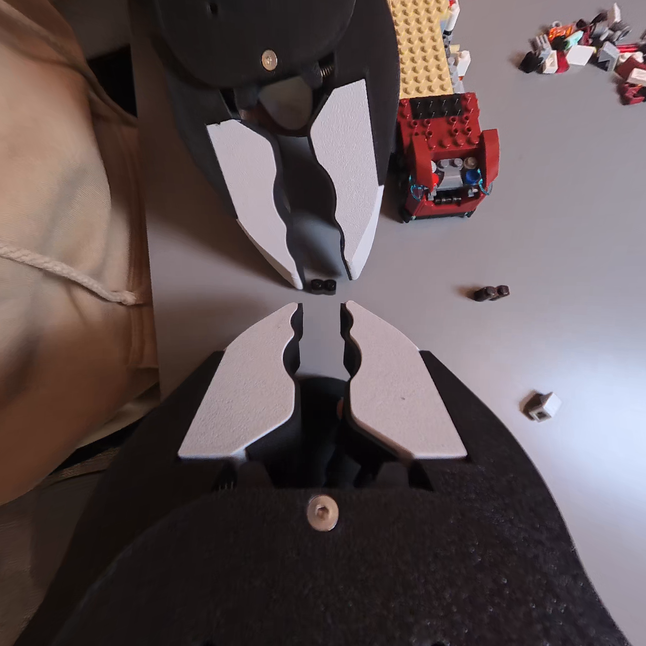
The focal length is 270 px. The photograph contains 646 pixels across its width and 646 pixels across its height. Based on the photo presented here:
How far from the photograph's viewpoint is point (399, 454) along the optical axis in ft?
0.209

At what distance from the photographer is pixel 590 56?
203 mm

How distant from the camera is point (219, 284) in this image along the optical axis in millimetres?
182

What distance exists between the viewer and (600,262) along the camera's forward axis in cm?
17.7

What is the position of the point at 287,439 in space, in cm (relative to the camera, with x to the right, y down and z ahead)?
(-0.9, 3.0, 7.0)

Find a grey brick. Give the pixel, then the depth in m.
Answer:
(541, 405), 0.157 m

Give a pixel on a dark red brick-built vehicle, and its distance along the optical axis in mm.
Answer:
(447, 157), 160 mm

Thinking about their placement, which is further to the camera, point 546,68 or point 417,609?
point 546,68

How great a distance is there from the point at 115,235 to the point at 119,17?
24.1 centimetres

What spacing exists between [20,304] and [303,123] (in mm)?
182

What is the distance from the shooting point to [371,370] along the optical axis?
0.284 feet

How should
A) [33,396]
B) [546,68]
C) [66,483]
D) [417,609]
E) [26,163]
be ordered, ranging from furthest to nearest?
[66,483] > [546,68] > [33,396] > [26,163] > [417,609]

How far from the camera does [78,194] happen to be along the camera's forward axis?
0.160 meters

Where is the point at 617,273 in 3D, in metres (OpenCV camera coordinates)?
(0.191, -0.032, 0.176)

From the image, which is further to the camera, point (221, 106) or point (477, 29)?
point (477, 29)

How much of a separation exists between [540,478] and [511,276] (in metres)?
0.155

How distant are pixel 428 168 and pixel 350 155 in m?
0.054

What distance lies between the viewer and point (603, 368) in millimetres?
166

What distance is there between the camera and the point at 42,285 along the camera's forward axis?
15.3cm

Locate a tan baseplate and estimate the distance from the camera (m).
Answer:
(419, 52), 0.185 m
